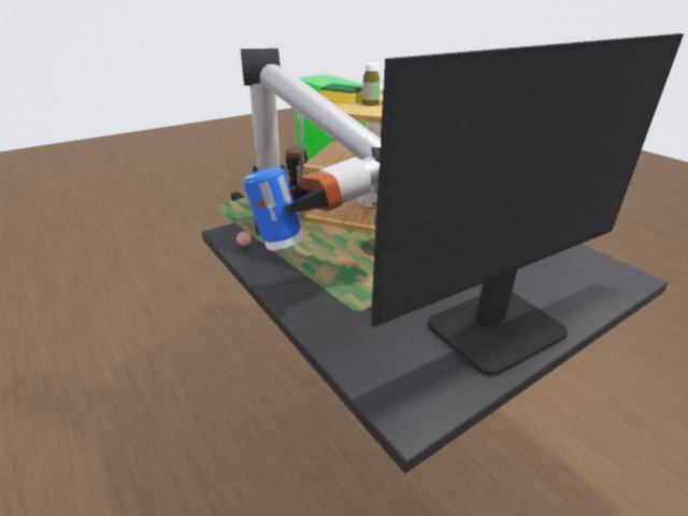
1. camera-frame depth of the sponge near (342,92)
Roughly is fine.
111 centimeters
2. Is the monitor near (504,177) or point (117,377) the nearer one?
the monitor near (504,177)
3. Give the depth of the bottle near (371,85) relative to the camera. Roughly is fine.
107 centimeters
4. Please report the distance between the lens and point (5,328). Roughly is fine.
219 centimeters
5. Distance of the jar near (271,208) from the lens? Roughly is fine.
74 centimeters
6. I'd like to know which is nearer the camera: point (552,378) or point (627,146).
point (627,146)
